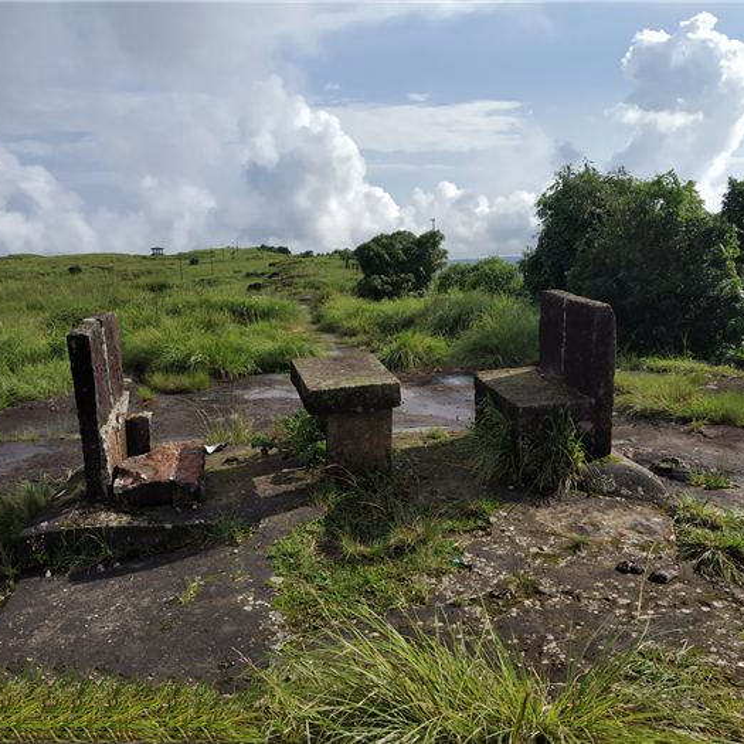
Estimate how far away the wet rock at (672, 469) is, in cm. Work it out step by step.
Edges: (651, 464), (690, 471)
True size ≈ 30.9 cm
Apparent size = sqrt((690 - 651)^2 + (471 - 464)^2) = 40 px
Focal length ≈ 600 px
Distance = focal length * true size / apparent size = 600 * 30.9 / 40 = 463.5 cm
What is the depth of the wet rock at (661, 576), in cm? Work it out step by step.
Edges: (647, 576), (678, 574)
True size ≈ 15.5 cm
Apparent size = sqrt((678 - 647)^2 + (576 - 574)^2) = 31 px
Distance = focal length * true size / apparent size = 600 * 15.5 / 31 = 300.0 cm
